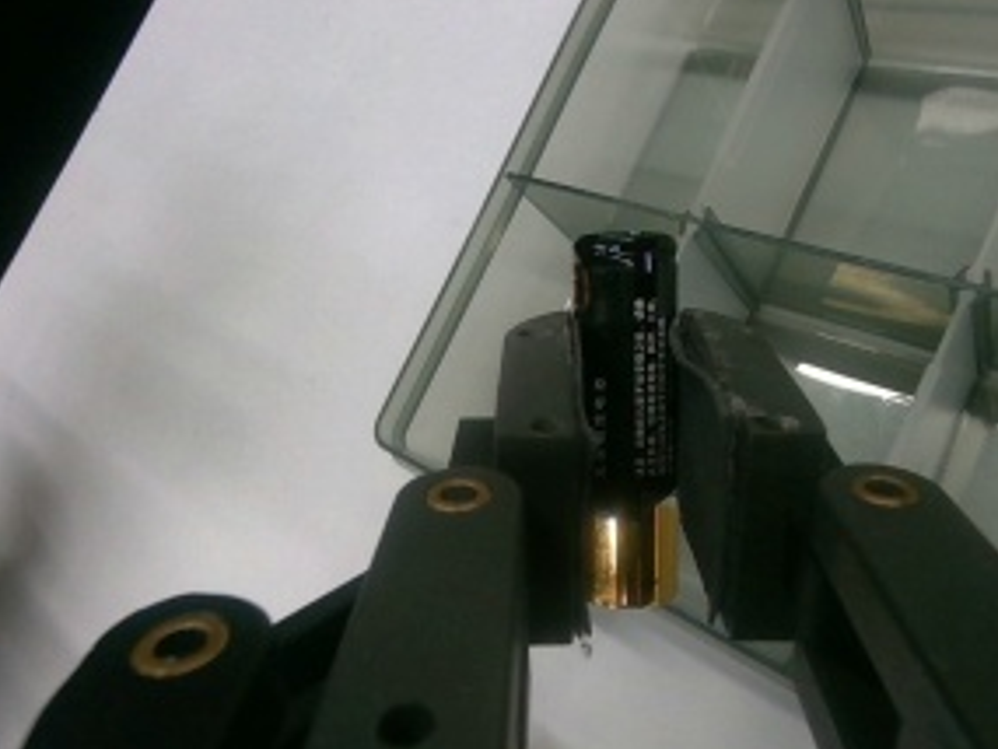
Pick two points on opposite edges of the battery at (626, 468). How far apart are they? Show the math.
Actual size ≈ 5.0 cm
Endpoints: (624, 232), (628, 606)
Size in pixels = √((628 − 624)² + (606 − 232)²) = 374 px
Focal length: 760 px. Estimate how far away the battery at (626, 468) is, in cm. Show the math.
Depth = focal length × actual size ÷ size in pixels = 760 × 5.0 ÷ 374 = 10.2 cm
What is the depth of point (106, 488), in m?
0.269
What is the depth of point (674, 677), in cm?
15.9
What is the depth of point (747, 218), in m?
0.154
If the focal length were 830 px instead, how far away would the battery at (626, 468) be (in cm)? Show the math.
Depth = focal length × actual size ÷ size in pixels = 830 × 5.0 ÷ 374 = 11.1 cm
